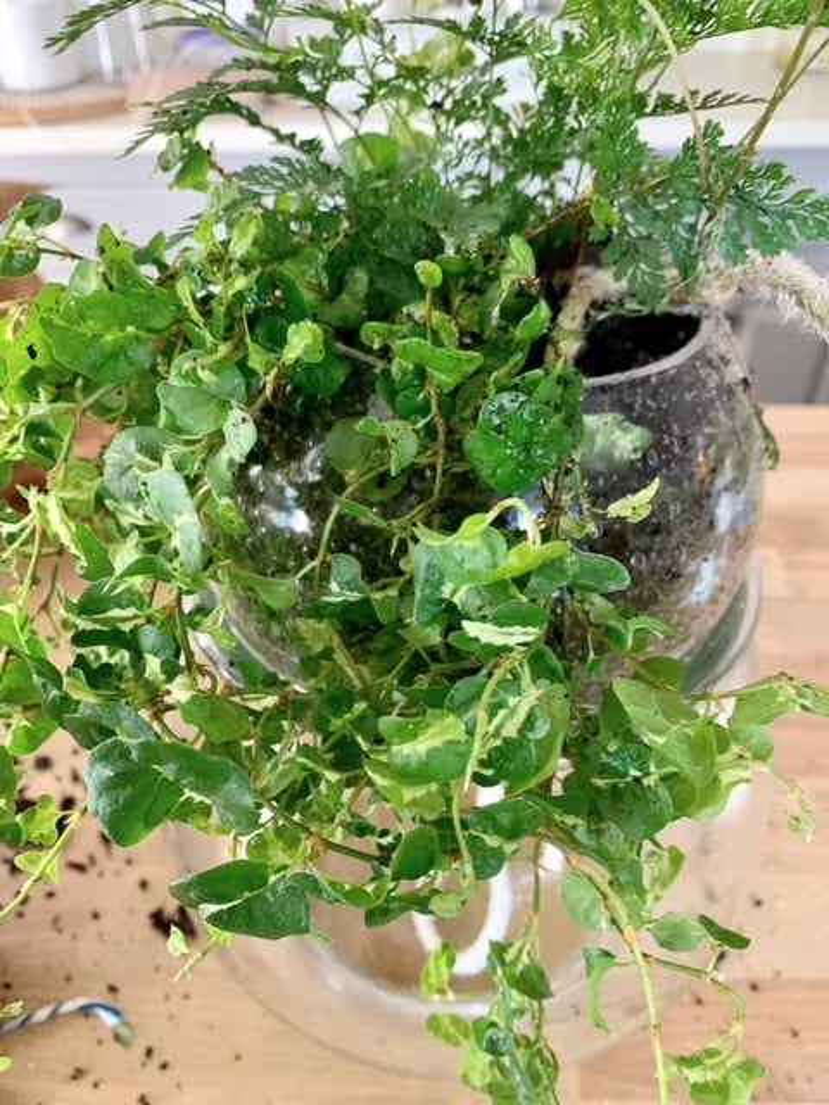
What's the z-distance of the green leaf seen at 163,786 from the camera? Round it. about 44 centimetres
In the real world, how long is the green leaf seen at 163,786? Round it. about 4 centimetres
